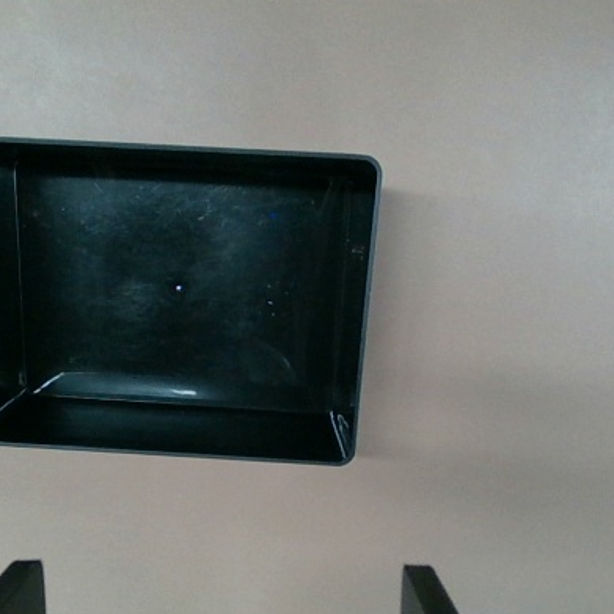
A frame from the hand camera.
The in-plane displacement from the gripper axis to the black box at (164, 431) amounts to 8 centimeters left and 5 centimeters down.
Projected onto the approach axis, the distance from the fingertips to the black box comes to 37 centimeters.
